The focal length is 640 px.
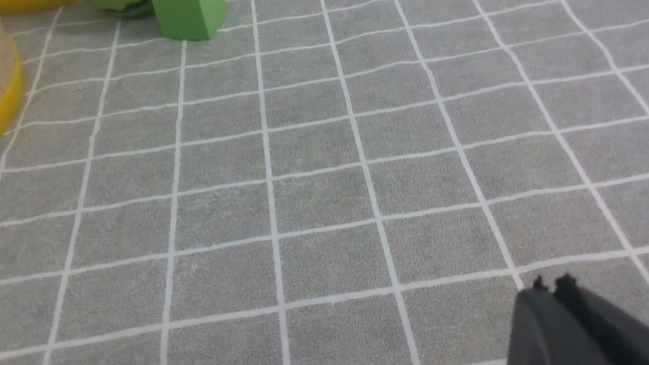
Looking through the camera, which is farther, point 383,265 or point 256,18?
point 256,18

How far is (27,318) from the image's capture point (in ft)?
0.937

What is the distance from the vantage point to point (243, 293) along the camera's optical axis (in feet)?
0.931

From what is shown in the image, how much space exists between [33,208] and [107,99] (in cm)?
9.5

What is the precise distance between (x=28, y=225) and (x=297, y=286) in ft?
0.490

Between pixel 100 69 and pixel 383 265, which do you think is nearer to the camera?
pixel 383 265

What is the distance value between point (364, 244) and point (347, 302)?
0.109ft

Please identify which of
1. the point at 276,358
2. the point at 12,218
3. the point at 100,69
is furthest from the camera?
the point at 100,69

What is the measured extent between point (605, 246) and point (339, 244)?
0.378 feet

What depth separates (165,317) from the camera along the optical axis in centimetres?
27.8

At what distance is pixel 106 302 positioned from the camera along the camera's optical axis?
28.7cm

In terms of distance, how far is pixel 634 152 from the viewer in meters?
0.324

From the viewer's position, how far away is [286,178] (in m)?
0.336

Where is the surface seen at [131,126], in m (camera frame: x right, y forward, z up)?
(-0.115, 0.381, 0.034)

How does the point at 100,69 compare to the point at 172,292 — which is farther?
the point at 100,69

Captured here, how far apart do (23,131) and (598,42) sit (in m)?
0.353

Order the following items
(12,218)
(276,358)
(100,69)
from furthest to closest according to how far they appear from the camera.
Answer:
(100,69), (12,218), (276,358)

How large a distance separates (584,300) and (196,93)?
32.8 centimetres

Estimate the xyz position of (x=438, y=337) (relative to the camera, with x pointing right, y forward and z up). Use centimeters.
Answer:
(4.5, 25.9, -6.2)

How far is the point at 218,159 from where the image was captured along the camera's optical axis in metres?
0.352

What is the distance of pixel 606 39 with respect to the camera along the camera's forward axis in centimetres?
39.7

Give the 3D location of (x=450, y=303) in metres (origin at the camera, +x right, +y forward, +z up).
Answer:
(0.052, 0.271, -0.051)

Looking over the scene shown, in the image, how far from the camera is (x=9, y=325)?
0.284 meters
